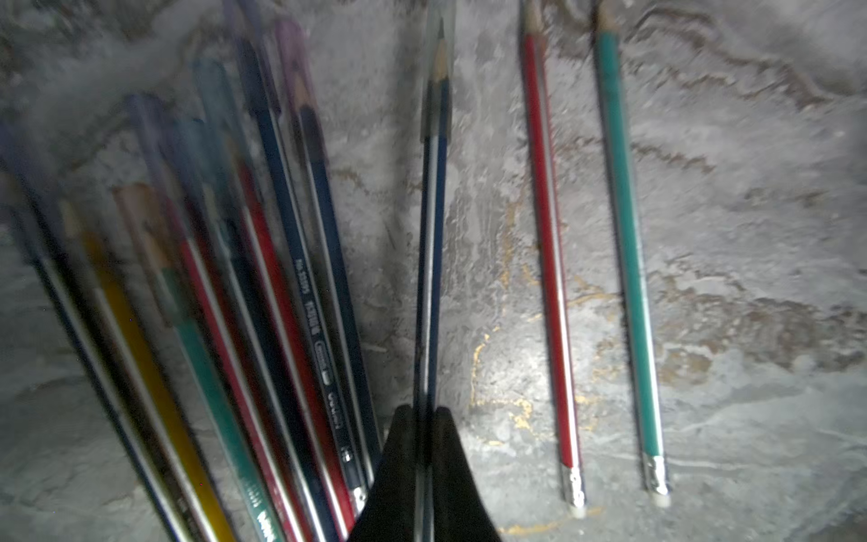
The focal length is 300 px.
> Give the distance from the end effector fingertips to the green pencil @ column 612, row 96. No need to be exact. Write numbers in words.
thirteen centimetres
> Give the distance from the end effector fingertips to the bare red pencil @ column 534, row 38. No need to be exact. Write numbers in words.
fourteen centimetres
